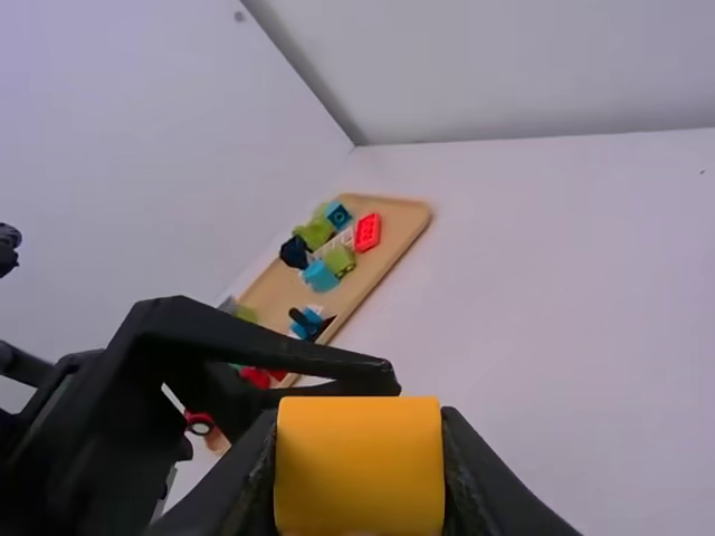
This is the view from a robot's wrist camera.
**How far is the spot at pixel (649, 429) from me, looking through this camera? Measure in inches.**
9.5 inches

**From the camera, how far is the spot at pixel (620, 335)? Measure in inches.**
11.3 inches

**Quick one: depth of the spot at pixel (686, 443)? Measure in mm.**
226 millimeters

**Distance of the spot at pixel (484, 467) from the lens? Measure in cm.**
6.7 centimeters

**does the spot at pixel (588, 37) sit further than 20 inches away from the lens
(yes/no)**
No

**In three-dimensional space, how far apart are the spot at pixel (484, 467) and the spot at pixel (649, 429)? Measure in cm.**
23.1 centimeters

